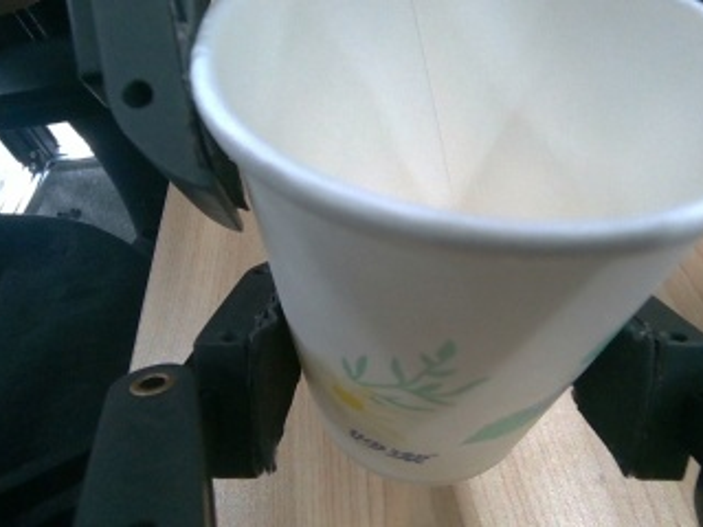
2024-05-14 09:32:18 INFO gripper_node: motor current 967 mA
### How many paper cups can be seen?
One

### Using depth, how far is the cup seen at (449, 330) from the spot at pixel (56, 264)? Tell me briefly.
Close to 28.8 cm.

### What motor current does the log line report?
967 mA

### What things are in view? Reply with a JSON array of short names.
["paper cup", "black gripper fingers", "wooden surface"]

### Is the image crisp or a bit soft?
A bit soft

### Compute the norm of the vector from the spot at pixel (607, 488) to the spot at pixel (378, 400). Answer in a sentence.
It comes to 11.8 cm.

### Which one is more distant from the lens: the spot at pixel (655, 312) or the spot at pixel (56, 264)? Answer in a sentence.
The spot at pixel (56, 264) is farther.

